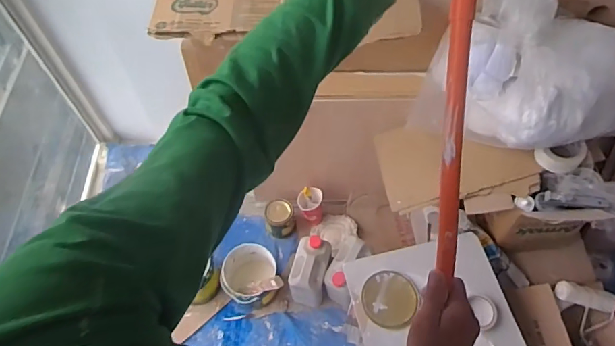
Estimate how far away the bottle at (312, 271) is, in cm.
152.3
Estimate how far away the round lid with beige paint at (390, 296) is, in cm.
126.0
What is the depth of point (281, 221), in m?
1.62
